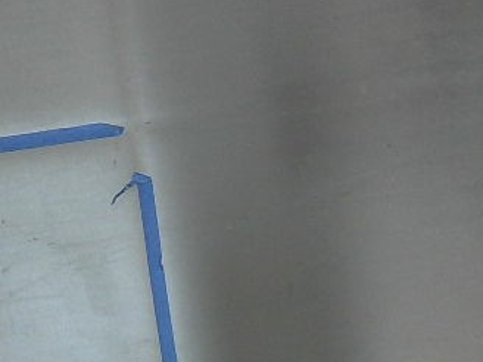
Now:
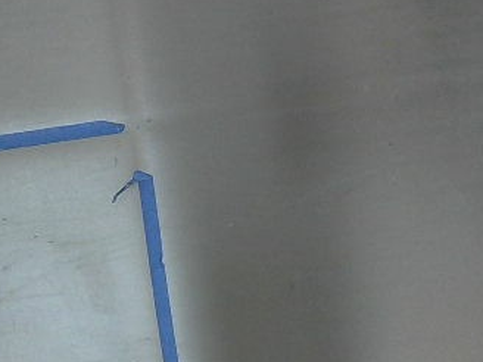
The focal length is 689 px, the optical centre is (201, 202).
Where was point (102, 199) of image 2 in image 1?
[101, 201]
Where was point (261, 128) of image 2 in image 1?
[260, 130]
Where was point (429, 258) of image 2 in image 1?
[427, 259]
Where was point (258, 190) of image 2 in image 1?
[257, 192]
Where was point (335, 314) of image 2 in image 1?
[333, 315]
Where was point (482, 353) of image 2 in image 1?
[481, 355]
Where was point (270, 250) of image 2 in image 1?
[269, 252]
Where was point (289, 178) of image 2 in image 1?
[288, 180]
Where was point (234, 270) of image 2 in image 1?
[233, 271]
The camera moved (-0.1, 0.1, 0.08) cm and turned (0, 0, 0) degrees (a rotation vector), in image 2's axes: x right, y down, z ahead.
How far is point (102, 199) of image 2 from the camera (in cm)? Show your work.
Same point in image 1: (101, 201)
Lens distortion: small
Without the rotation = (101, 201) rotated by (0, 0, 0) degrees = (101, 201)
Parallax in y = 201 - 199 = 2 px, too small to triangulate
Estimated depth ≈ 44.7 cm
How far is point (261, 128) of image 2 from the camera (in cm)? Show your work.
Same point in image 1: (260, 130)
Lens distortion: small
Without the rotation = (260, 130) rotated by (0, 0, 0) degrees = (260, 130)
Parallax in y = 130 - 128 = 2 px, too small to triangulate
Estimated depth ≈ 43.9 cm
